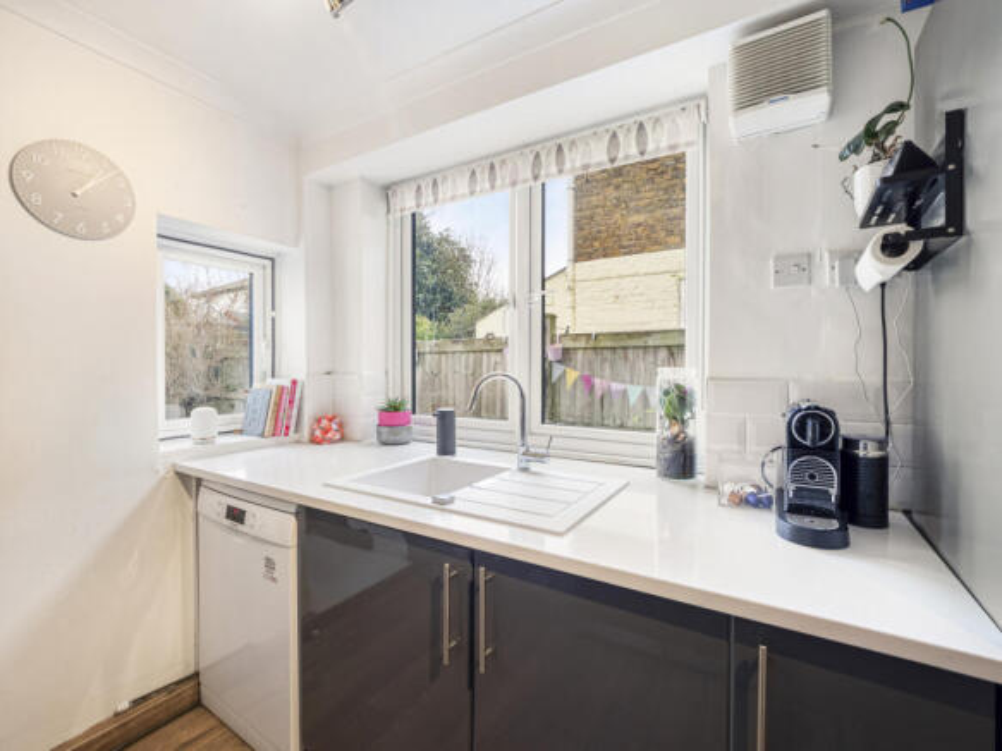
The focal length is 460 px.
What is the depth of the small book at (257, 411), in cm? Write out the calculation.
Edge pixels: (261, 385), (251, 436)
Actual span ≈ 24.2 cm
Span in pixels = √((261 − 251)² + (436 − 385)²) = 52 px
Depth = focal length × actual span / span in pixels = 460 × 24.2 / 52 = 214.1 cm
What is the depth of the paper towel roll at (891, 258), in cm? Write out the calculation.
Edge pixels: (856, 282), (910, 229)
Actual span ≈ 14.9 cm
Span in pixels = √((910 − 856)² + (282 − 229)²) = 76 px
Depth = focal length × actual span / span in pixels = 460 × 14.9 / 76 = 90.2 cm
